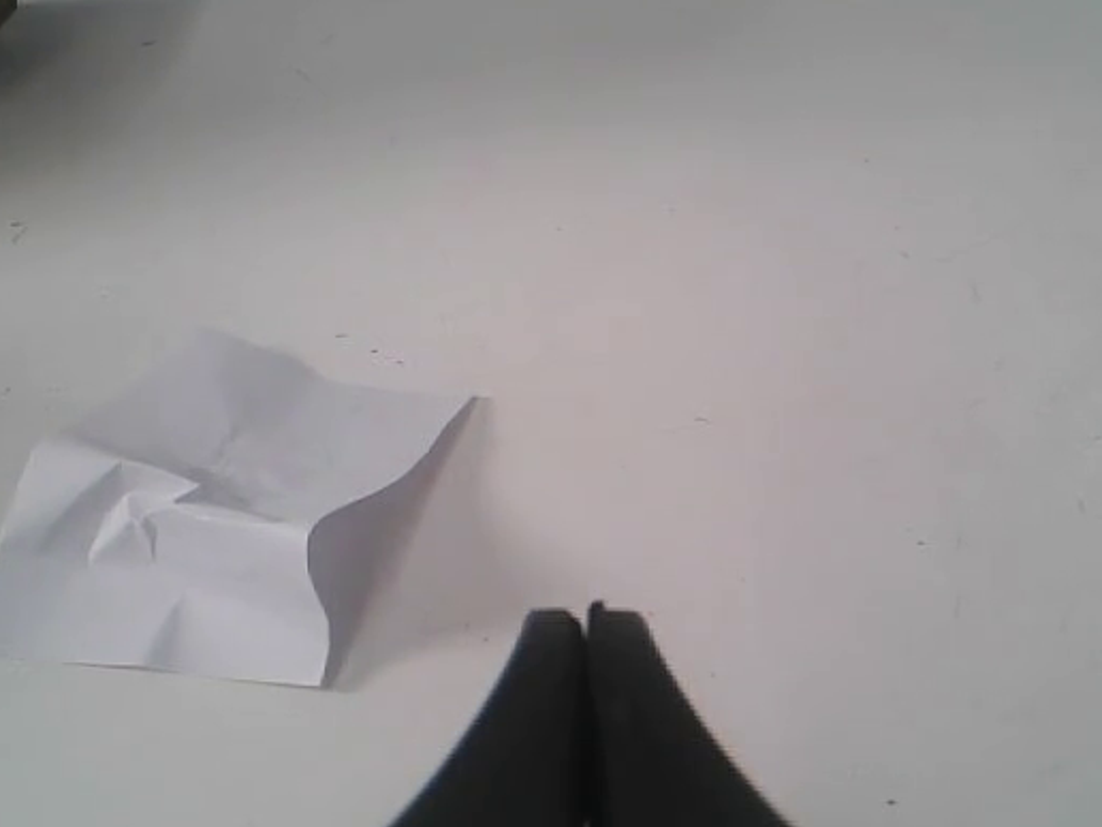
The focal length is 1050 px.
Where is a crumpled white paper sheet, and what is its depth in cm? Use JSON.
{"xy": [212, 507], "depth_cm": 28.8}
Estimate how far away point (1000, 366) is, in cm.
35.5
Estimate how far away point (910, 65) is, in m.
0.53
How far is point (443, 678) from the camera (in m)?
0.28
